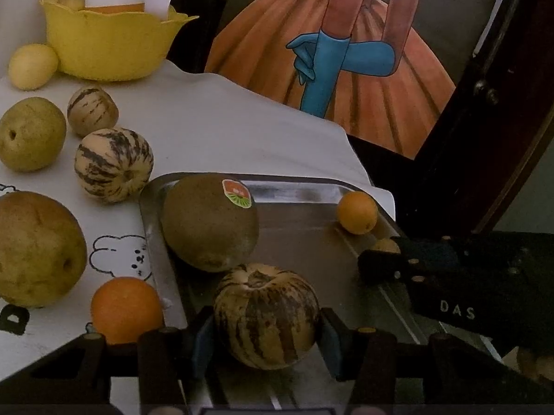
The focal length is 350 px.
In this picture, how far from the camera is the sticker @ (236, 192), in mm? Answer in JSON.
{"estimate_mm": 188}

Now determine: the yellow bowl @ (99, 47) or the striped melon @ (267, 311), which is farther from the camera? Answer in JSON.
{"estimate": "yellow bowl"}

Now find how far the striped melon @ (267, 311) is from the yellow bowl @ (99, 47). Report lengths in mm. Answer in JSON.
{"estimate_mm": 354}

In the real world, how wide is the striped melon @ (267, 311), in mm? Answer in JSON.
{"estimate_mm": 42}

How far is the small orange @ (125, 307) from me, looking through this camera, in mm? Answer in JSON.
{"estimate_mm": 135}

